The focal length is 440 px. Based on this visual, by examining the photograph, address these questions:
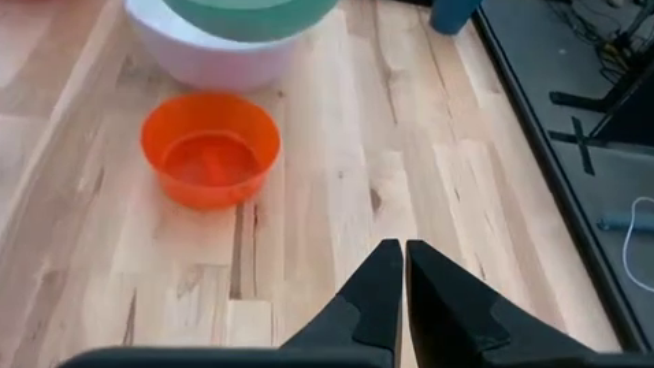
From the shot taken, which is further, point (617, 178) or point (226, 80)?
point (617, 178)

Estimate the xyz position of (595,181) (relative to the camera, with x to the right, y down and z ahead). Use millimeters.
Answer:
(1319, -13, 2077)

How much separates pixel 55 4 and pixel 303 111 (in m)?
0.321

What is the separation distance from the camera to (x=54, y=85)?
0.462m

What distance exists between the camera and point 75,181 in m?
0.400

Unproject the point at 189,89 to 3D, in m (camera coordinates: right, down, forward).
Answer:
(-0.151, -0.104, 0.499)

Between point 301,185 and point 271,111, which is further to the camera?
point 271,111

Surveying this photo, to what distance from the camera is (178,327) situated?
0.338m

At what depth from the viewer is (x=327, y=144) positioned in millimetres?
488

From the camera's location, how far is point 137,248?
14.63 inches

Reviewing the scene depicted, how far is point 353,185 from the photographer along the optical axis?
1.503ft

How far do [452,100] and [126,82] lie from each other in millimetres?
395

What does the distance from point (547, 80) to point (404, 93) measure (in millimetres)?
2444

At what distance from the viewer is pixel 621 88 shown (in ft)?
7.896

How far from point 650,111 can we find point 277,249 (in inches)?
94.57

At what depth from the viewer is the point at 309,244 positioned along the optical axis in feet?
1.328

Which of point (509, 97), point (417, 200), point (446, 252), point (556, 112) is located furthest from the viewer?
point (556, 112)

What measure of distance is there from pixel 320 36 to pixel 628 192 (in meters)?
2.107

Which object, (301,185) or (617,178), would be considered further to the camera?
(617,178)

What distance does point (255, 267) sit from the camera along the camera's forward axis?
38.1cm

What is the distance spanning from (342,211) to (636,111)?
2276 millimetres

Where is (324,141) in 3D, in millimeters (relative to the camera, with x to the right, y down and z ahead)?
(-2, -47, 490)

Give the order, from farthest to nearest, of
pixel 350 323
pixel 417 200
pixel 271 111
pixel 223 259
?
pixel 271 111 → pixel 417 200 → pixel 223 259 → pixel 350 323
